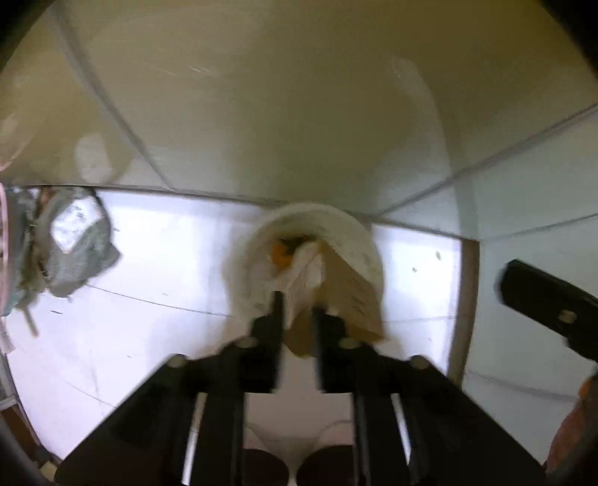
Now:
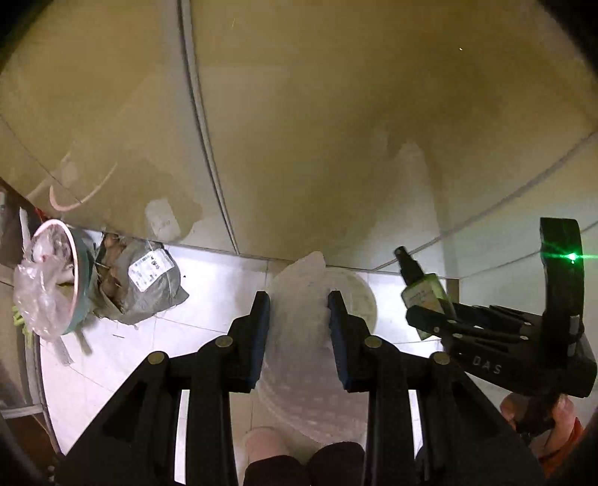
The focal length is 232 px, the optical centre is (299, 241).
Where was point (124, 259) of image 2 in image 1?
[46, 214]
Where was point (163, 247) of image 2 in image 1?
[95, 193]
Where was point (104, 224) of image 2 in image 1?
[32, 175]
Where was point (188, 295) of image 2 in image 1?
[118, 255]
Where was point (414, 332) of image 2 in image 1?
[425, 307]
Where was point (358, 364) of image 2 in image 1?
on the gripper
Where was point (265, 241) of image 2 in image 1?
[199, 160]
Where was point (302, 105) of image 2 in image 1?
out of view
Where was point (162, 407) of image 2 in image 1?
on the gripper
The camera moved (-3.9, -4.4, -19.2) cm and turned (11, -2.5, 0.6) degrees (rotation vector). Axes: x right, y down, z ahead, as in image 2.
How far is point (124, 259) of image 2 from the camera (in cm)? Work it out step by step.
In image 1: (46, 214)
Lens distortion: too large to triangulate
Depth by eye ≈ 45.2 cm
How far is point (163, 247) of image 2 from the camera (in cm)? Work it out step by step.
In image 1: (95, 193)
Lens distortion: too large to triangulate
Depth by eye ≈ 56.4 cm
